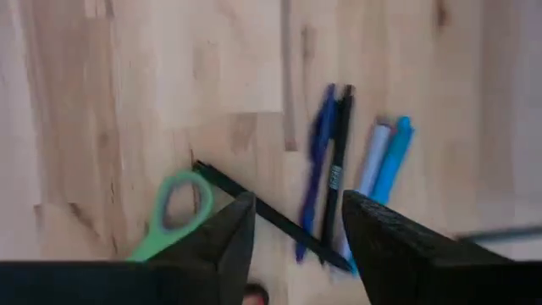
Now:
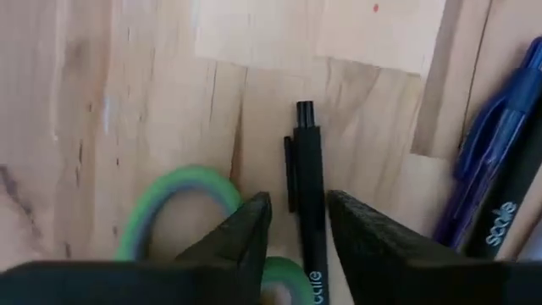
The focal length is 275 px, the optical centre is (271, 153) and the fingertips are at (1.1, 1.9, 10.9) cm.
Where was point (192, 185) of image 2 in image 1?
[180, 181]
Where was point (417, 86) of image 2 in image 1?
[279, 117]
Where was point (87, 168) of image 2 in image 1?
[117, 194]
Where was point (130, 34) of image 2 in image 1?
[128, 125]
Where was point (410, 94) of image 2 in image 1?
[276, 122]
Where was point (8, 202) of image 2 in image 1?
[78, 221]
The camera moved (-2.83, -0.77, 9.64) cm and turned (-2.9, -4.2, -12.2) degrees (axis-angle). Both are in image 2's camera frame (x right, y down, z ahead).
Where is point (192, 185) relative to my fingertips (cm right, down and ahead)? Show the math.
In image 1: (180, 181)
Lens distortion: too large to triangulate
Depth by eye ≈ 9.6 cm
Right of the camera = (x − centre x) × depth / focal length = (192 − 271) × 9.6 / 275 = -2.8 cm
Down from the camera = (y − centre y) × depth / focal length = (185 − 153) × 9.6 / 275 = 1.1 cm
From the fingertips = (right, down, depth) − fingertips = (-2.8, 1.1, 9.6) − (1.1, 1.9, 10.9) = (-3.9, -0.8, -1.3) cm
Between the fingers? maybe
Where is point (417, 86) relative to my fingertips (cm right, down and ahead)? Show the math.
In image 1: (279, 117)
Lens distortion: small
Corrected for the turn = (279, 117) rotated by (2.9, 4.2, 12.2) degrees = (308, 107)
Disparity in x = 308 − 417 = -109 px
Pixels from centre = 308 − 271 = 37 px
Depth = (focal length × move right − pixels from centre × move ahead) / disparity = (275 × (-2.83) − 37 × 9.64) / (-109) = (-778.25 − 356.68) / (-109) = -1134.93 / (-109) = 10.4 cm
Right of the camera = (x − centre x) × depth / focal length = (417 − 271) × 10.4 / 275 = 5.5 cm
Down from the camera = (y − centre y) × depth / focal length = (86 − 153) × 10.4 / 275 = -2.5 cm
From the fingertips = (right, down, depth) − fingertips = (5.5, -2.5, 10.4) − (1.1, 1.9, 10.9) = (4.4, -4.4, -0.5) cm
Between the fingers? no
